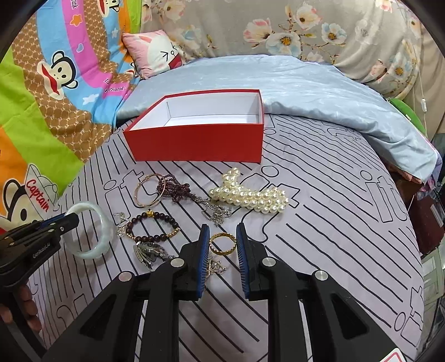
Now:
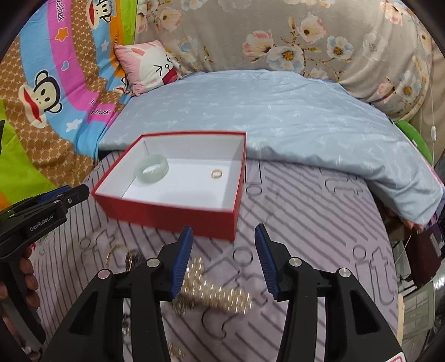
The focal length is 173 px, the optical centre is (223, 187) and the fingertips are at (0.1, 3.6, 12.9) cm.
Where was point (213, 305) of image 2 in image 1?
[252, 204]
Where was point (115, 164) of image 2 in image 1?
[144, 115]
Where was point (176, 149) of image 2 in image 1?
[197, 107]
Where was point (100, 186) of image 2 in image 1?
[132, 127]
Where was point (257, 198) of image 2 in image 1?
[273, 136]
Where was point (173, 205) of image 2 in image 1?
[204, 123]
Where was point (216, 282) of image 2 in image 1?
[251, 188]
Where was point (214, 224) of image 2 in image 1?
[245, 139]
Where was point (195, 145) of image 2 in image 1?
[215, 102]
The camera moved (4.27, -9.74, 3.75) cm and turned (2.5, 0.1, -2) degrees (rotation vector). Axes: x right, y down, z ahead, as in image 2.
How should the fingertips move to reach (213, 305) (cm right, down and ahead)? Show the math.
In image 1: (252, 204)
Lens distortion: too large to triangulate
Depth by eye ≈ 15.5 cm
Right of the camera ≈ -1.1 cm
Down from the camera ≈ 12.7 cm
Offset = (right, down, depth) - fingertips = (-1.1, 12.7, 15.5) - (0.1, 3.6, 12.9) = (-1.2, 9.1, 2.6) cm
Is that point where the fingertips would close? no
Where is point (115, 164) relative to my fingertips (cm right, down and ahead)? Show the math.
In image 1: (144, 115)
Lens distortion: too large to triangulate
Depth by eye ≈ 27.2 cm
Right of the camera ≈ -19.9 cm
Down from the camera ≈ -4.2 cm
Offset = (right, down, depth) - fingertips = (-19.9, -4.2, 27.2) - (0.1, 3.6, 12.9) = (-20.0, -7.8, 14.3) cm
Is that point where the fingertips would close? no
